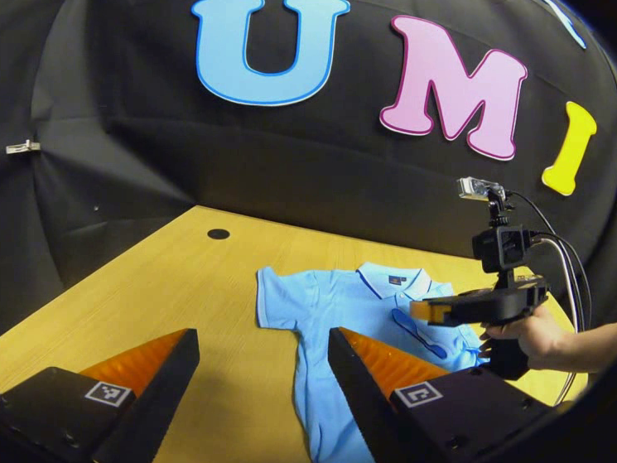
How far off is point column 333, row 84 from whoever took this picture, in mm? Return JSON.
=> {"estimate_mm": 441}
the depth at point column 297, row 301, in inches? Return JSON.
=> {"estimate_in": 16.2}
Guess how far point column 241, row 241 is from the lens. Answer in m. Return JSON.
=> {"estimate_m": 0.548}
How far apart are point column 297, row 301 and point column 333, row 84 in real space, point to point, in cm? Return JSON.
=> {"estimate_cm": 45.2}
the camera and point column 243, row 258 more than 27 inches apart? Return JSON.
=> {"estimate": false}
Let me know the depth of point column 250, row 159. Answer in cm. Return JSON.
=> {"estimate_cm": 55.0}
